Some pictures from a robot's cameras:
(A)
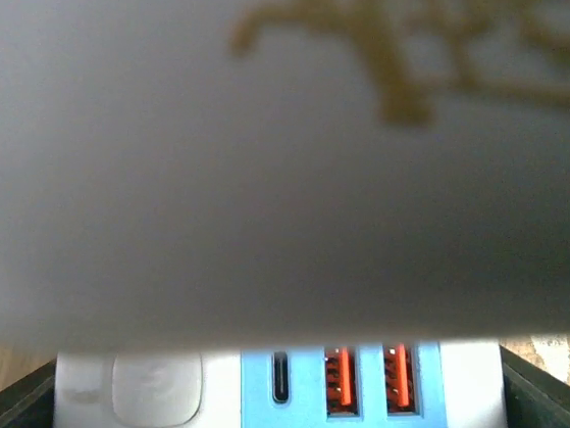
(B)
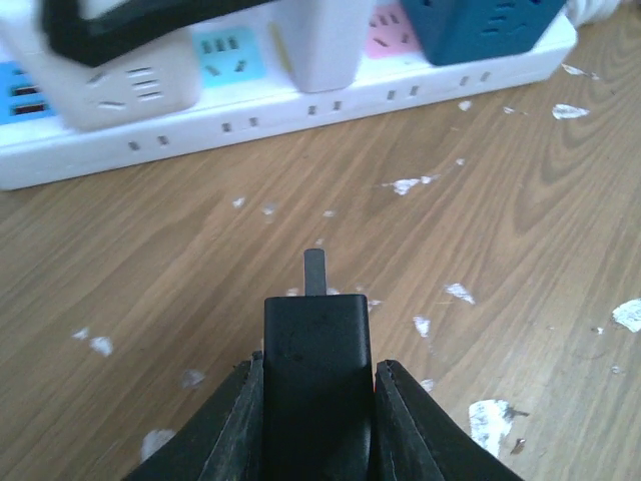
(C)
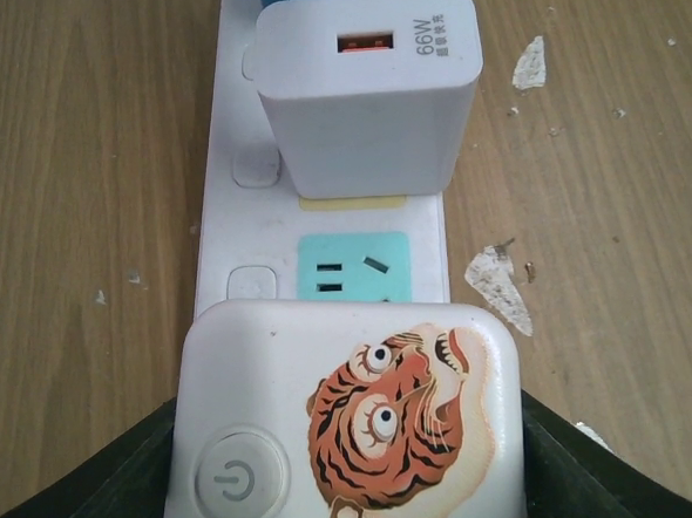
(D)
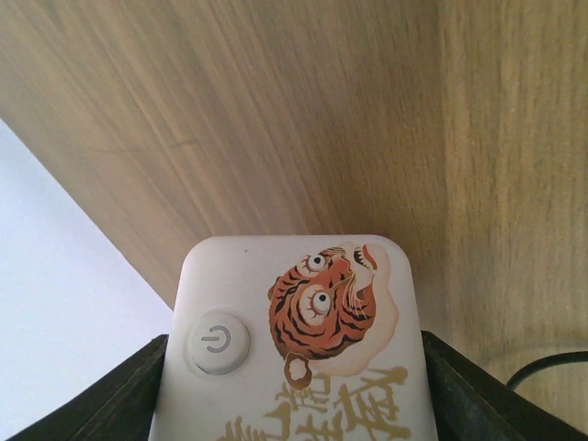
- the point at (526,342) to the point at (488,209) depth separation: 23 mm
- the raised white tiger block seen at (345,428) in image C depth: 71 mm
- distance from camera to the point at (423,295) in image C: 137 mm
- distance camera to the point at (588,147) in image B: 219 mm
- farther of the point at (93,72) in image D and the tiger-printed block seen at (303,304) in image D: The point at (93,72) in image D
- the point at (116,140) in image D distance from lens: 151 mm
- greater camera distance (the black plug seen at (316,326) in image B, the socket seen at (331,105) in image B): The socket
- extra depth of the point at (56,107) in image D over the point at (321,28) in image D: 88 mm
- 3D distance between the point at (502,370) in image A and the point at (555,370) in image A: 40 mm
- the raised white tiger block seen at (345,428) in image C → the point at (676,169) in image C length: 176 mm
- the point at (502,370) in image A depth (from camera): 70 mm
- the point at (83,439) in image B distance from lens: 147 mm
